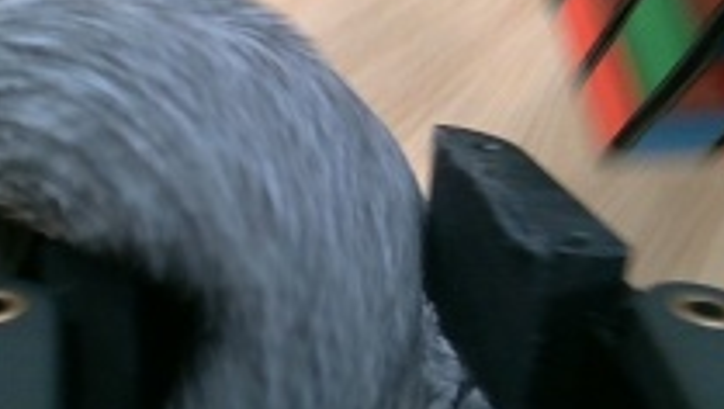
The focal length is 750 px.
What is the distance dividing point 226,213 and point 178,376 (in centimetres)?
1.9

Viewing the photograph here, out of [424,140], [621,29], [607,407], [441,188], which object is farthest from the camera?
[424,140]

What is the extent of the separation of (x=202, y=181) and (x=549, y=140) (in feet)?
0.63

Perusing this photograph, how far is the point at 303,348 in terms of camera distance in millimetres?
85

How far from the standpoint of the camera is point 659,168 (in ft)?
0.90

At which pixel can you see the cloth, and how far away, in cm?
[64, 209], 7.5 cm

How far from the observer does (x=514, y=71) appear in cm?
27.0

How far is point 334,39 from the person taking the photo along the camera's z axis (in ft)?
0.78

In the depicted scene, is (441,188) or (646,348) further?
(441,188)

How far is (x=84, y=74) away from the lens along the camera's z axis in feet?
0.27

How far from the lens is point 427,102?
0.24 meters

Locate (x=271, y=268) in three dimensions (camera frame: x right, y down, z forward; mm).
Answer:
(-10, 7, 84)

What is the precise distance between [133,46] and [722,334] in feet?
0.22

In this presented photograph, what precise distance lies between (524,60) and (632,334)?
213 mm

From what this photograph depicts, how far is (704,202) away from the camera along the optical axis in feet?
0.91

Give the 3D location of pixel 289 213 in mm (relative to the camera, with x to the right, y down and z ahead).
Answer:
(-9, 1, 88)

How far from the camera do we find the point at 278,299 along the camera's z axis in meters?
0.08

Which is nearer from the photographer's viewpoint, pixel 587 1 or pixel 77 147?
pixel 77 147
